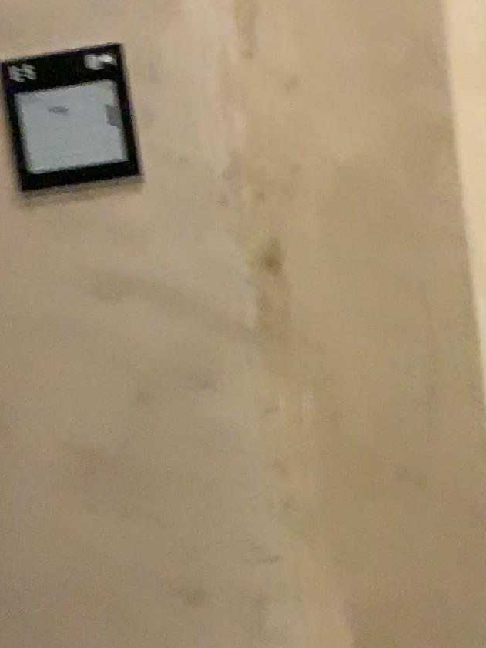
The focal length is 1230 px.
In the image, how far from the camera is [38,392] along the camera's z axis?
205cm

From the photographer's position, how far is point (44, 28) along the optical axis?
6.46 ft

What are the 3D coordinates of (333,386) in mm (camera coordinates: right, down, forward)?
(160, 111, 2157)

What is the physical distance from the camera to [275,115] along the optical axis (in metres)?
2.05

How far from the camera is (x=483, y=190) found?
281 cm

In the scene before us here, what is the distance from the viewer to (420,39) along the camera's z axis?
2693mm

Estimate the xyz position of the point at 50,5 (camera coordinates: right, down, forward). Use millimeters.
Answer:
(-298, -495, 1962)

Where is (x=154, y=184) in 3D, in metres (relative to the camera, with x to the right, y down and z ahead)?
(-0.14, -0.22, 1.95)

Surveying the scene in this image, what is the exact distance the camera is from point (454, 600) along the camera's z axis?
8.69ft

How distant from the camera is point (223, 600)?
2007 millimetres

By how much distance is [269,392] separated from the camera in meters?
1.97

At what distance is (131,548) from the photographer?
80.4 inches
